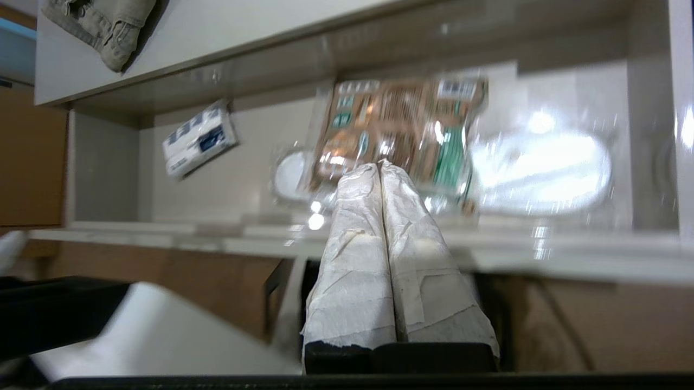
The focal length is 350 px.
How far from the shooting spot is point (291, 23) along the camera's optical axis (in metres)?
0.447

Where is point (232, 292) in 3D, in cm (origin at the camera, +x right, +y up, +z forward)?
(-42.8, -35.1, 129.4)

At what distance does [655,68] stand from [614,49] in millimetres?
126

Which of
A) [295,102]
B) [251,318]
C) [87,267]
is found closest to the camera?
[295,102]

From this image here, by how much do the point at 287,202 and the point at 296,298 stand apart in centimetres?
28.1

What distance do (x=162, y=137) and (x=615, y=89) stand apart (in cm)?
92.3

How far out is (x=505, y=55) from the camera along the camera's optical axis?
523mm

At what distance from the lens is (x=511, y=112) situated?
519mm

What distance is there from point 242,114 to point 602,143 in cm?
64.5

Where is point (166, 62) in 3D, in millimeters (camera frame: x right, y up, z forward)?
(-292, 217, 559)

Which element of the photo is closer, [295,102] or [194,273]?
[295,102]

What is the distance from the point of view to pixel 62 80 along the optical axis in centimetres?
70.7

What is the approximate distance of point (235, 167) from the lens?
30.03 inches

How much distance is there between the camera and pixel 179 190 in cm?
84.6

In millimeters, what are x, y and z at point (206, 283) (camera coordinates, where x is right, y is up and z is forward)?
(-551, -335, 1355)

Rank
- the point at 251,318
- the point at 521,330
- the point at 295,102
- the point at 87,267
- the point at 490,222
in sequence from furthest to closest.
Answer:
the point at 87,267 → the point at 251,318 → the point at 521,330 → the point at 295,102 → the point at 490,222

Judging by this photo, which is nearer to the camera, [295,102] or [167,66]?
[167,66]

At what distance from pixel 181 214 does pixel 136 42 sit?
400 millimetres

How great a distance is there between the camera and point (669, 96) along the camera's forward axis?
0.327 meters

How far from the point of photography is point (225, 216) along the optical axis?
775 millimetres

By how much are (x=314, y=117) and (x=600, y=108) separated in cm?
43.0

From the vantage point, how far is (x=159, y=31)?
1.883 ft

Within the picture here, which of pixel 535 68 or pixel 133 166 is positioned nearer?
pixel 535 68
